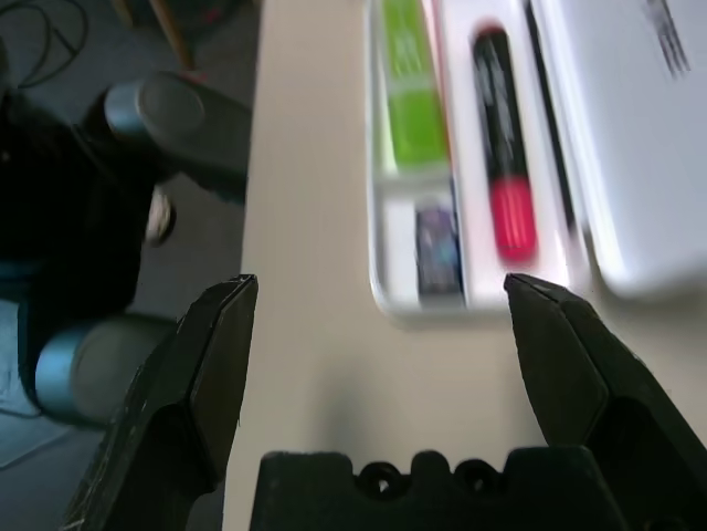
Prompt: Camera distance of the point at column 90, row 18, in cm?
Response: 135.8 cm

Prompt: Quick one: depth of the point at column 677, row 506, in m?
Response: 0.067 m

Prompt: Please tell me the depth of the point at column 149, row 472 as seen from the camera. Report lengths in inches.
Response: 2.7 in

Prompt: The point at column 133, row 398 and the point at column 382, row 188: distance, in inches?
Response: 5.8 in

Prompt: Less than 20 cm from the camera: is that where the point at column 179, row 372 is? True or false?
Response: True

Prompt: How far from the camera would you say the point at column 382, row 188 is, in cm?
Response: 20.0 cm

